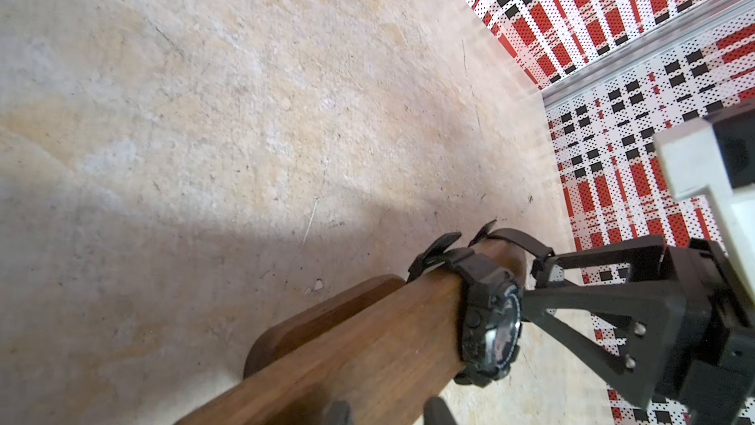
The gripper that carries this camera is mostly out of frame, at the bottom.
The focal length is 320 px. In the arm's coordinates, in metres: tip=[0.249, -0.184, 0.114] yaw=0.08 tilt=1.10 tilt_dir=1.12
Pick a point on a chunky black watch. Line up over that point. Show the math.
Chunky black watch: at (491, 327)
Where the gripper would land: (350, 411)
Offset right in the image ≈ 0.073 m
Offset up in the image ≈ 0.030 m
Image right, in the arm's axes = (cos(yaw), sin(yaw)) = (cos(0.08), sin(0.08)) = (0.997, 0.080)
Image up, in the arm's axes = (-sin(yaw), cos(yaw)) = (-0.080, 0.997)
Move = offset right × image right + offset up × image up = 0.073 × (0.997, 0.080) + 0.030 × (-0.080, 0.997) = (0.070, 0.036) m
New position = tip + move = (0.249, -0.184) + (0.070, 0.036) = (0.319, -0.148) m
Distance to move = √(0.070² + 0.036²) = 0.079 m
Lined up to begin with (within 0.02 m)? 0.079 ≥ 0.02, so no
